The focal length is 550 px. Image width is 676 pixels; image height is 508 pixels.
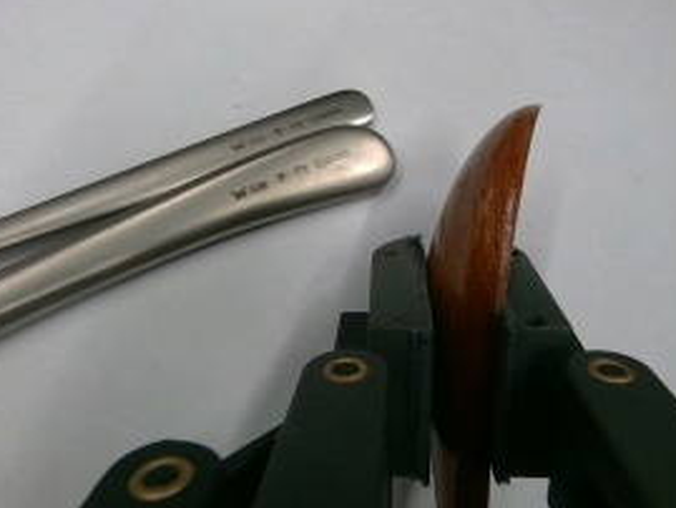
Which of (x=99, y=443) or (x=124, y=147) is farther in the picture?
(x=124, y=147)

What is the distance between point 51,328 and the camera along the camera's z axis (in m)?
0.117

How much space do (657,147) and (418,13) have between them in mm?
80

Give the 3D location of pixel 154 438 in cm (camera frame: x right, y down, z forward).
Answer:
(-3.5, 3.6, 10.9)

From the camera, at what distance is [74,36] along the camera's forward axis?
14.9 centimetres

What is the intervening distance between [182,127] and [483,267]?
90mm

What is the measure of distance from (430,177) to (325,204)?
0.094ft

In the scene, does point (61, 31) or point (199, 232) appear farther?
point (61, 31)

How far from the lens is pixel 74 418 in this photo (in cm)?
11.0

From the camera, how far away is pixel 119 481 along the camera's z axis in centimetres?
5.7

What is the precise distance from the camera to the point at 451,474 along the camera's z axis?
0.264 feet

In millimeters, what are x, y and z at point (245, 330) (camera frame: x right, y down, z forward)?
(-19, 16, 119)

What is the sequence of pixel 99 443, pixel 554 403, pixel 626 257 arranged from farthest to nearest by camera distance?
1. pixel 626 257
2. pixel 99 443
3. pixel 554 403

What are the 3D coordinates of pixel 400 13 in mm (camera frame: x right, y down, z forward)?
(19, -71, 160)

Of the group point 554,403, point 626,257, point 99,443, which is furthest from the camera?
point 626,257

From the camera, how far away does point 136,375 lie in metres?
0.114

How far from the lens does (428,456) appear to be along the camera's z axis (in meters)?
0.077

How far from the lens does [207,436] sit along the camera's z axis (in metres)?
0.110

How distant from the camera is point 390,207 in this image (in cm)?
13.3

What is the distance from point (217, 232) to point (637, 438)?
9.3 cm

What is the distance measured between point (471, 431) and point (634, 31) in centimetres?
15.0

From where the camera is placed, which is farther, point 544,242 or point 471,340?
point 544,242

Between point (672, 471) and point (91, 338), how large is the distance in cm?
10.6
